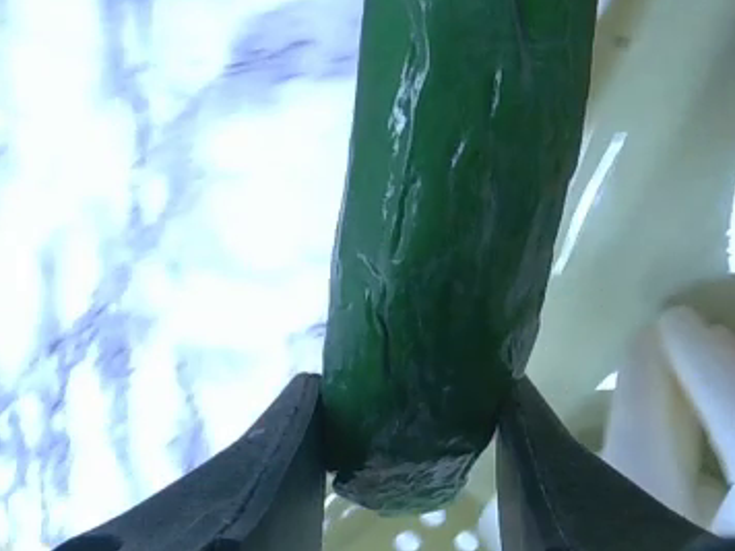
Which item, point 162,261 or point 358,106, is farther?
point 162,261

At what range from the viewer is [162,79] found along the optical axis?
33.0cm

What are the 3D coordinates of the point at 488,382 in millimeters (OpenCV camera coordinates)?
(18, 16, 116)

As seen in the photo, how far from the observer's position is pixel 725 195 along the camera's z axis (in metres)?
0.207

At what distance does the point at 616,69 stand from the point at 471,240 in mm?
134

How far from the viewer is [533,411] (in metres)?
0.115

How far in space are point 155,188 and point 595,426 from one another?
0.208 meters

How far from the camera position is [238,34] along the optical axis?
0.976 ft

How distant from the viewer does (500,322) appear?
0.112m

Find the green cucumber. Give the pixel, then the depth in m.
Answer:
(457,93), 0.096 m

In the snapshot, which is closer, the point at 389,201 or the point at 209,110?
the point at 389,201

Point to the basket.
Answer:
(694,52)

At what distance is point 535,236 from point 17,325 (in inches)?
16.48

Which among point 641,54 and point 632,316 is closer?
point 641,54

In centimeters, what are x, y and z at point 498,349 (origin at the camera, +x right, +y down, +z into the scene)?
(1.9, 1.1, 11.4)

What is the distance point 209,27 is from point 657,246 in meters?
0.182

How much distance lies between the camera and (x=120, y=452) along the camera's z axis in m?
0.442

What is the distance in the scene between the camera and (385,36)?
0.098 m

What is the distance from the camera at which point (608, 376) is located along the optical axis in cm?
24.8
